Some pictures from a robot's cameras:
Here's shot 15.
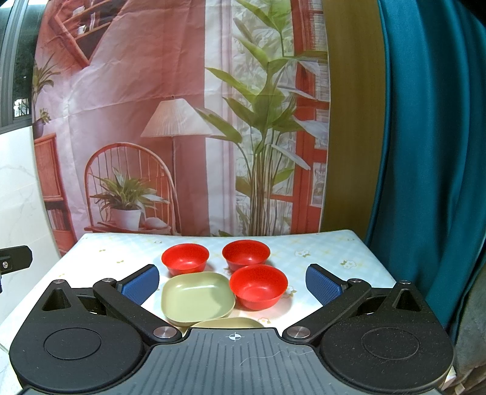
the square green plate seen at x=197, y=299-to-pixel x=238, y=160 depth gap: 0.26 m
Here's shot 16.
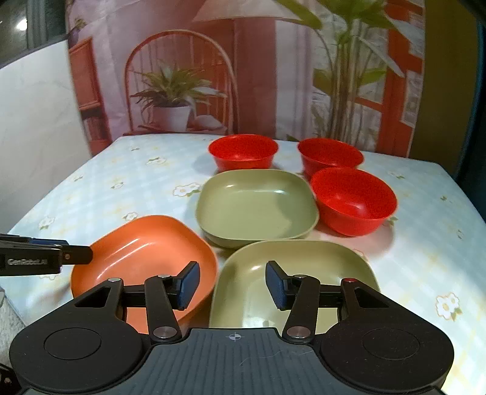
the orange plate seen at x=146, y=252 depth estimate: 0.22 m
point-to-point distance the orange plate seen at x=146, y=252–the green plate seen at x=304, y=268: 0.16 m
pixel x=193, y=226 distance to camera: 0.29 m
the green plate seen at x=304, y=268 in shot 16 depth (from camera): 0.22 m
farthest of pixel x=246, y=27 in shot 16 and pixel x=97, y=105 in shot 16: pixel x=97, y=105 in shot 16
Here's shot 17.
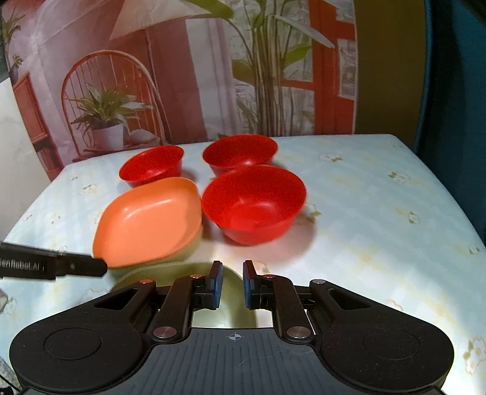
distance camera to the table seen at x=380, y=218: 0.26 m
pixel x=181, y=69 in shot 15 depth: 0.59 m
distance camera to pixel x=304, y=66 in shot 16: 0.46 m
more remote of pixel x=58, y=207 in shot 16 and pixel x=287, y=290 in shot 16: pixel x=58, y=207 in shot 16
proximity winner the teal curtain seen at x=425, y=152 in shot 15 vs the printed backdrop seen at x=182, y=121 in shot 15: the teal curtain
